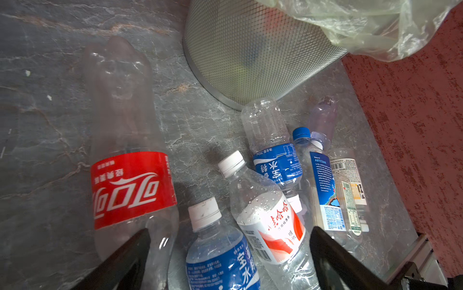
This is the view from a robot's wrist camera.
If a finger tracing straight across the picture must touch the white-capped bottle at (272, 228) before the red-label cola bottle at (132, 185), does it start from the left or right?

Right

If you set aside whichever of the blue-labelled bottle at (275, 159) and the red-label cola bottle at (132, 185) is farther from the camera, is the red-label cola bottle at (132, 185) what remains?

Yes

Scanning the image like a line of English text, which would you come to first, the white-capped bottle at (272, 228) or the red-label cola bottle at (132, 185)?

The red-label cola bottle

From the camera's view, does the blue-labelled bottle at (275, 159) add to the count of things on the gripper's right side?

Yes

